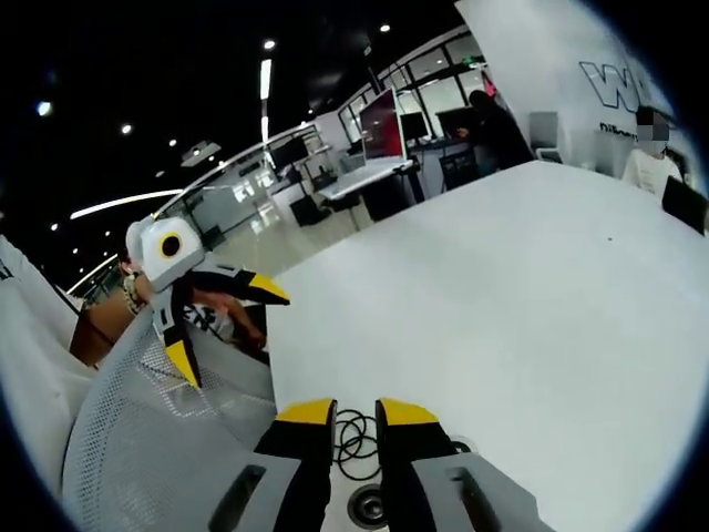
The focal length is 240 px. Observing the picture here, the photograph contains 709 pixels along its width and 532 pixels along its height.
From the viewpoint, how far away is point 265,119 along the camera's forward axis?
3.430 m

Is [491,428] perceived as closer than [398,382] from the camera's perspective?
Yes

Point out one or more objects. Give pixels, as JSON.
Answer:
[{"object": "wheel", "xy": [368, 504]}, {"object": "rings", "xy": [355, 438]}]

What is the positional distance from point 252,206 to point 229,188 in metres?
0.669

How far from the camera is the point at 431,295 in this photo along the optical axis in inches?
12.08

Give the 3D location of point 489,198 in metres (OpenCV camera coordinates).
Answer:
(0.337, -0.211, 0.504)

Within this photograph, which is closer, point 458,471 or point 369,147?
point 458,471

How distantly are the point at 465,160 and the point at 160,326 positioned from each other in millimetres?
2252

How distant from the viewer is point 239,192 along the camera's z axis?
4.313m

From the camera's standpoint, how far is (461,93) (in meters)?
2.325

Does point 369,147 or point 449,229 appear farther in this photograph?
point 369,147

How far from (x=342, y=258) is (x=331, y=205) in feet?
10.822

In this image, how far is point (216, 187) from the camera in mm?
4103

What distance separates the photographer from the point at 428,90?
272.6cm

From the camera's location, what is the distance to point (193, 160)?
3.181 meters

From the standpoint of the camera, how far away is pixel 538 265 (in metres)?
0.267

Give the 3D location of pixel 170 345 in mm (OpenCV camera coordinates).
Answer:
(-168, 57, 155)

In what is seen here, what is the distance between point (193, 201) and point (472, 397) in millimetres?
5658
